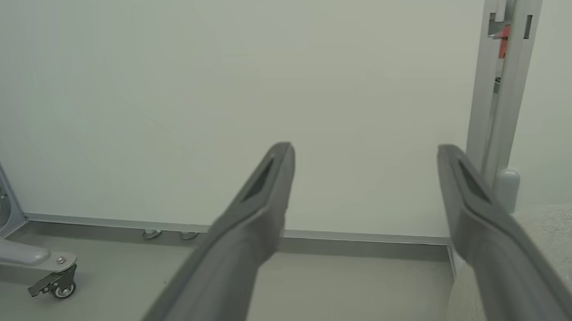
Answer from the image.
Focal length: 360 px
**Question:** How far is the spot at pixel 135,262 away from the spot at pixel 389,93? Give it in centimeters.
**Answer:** 63.9

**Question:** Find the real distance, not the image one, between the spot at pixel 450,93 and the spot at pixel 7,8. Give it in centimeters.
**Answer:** 76.3

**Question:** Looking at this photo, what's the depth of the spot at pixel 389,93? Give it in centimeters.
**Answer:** 56.2

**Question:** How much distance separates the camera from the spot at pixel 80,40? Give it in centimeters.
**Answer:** 65.7

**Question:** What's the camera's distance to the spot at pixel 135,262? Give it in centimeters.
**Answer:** 84.0

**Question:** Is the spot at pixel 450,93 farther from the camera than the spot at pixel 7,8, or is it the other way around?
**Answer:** spot at pixel 7,8

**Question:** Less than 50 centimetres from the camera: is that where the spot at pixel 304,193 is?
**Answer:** no

